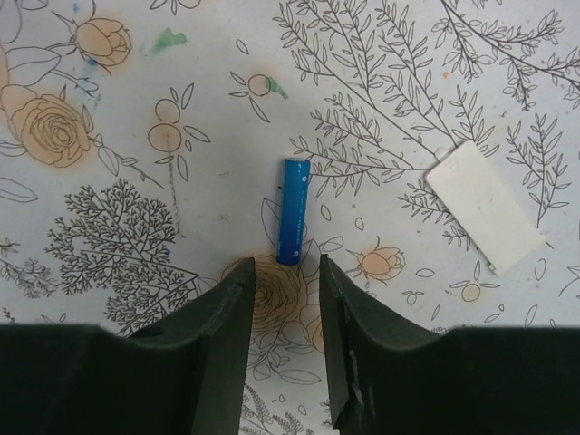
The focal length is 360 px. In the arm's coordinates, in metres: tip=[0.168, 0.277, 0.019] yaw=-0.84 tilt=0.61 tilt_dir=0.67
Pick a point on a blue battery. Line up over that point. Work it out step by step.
Blue battery: at (294, 209)
Going straight down, the gripper lands at: (286, 265)
Gap right in the picture ≈ 0.003 m
Gap up in the picture ≈ 0.024 m
Picture right, in the arm's axes = (cos(yaw), sin(yaw)) = (cos(-0.84), sin(-0.84)) = (0.667, -0.745)
Picture up, in the arm's axes = (-sin(yaw), cos(yaw)) = (0.745, 0.667)
Move = gap right × picture right + gap up × picture up = 0.003 × (0.667, -0.745) + 0.024 × (0.745, 0.667) = (0.020, 0.014) m
Target = tip + move = (0.168, 0.277) + (0.020, 0.014) = (0.188, 0.291) m
Length of the move = √(0.020² + 0.014²) = 0.024 m
Lined up to begin with (within 0.02 m)? 0.024 ≥ 0.02, so no
